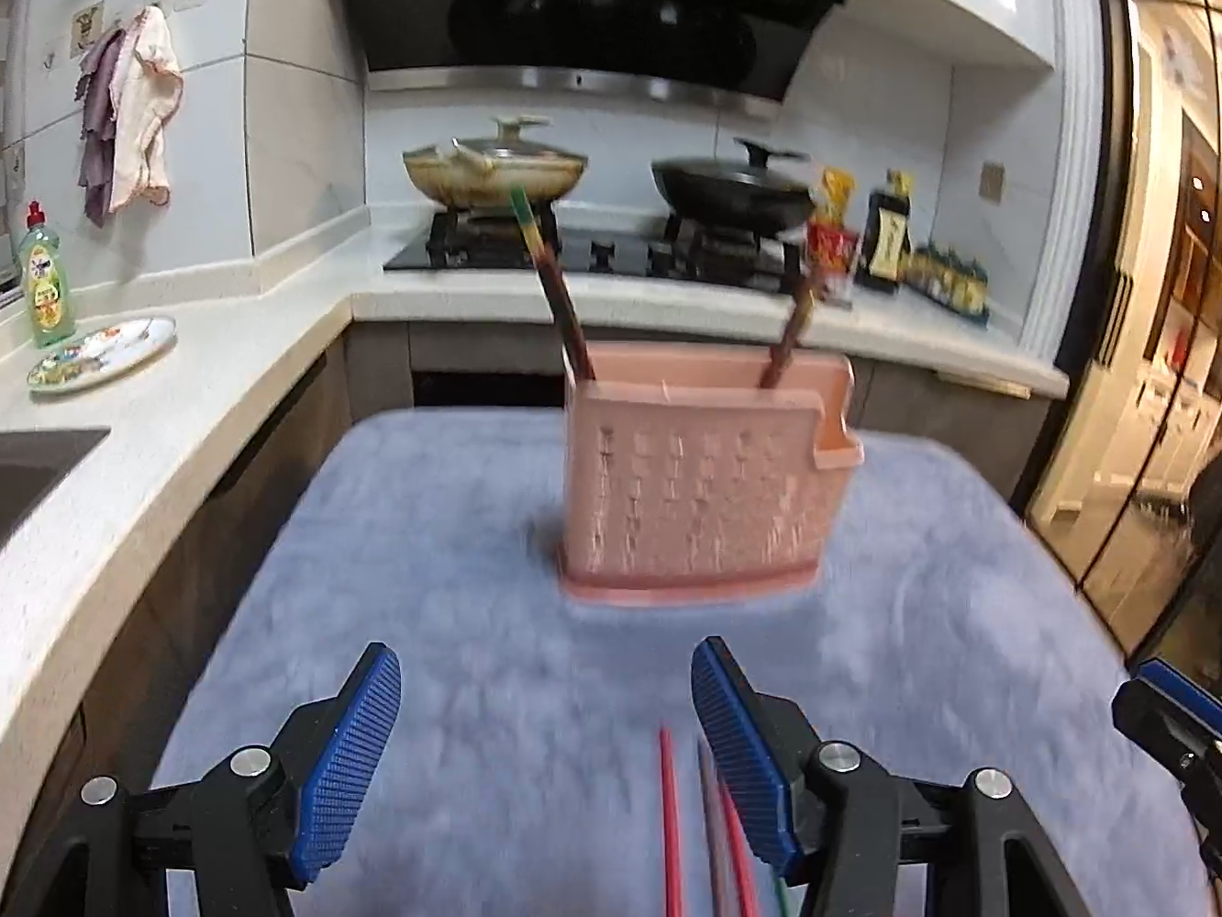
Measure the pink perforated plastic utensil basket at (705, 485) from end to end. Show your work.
True size ≈ 16.3 cm
Edge pixels: (707, 601), (718, 346)
Size in pixels = √((718 − 707)² + (601 − 346)²) = 255 px
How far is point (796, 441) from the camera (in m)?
0.291
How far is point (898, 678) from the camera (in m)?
0.293
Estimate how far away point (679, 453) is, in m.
0.291
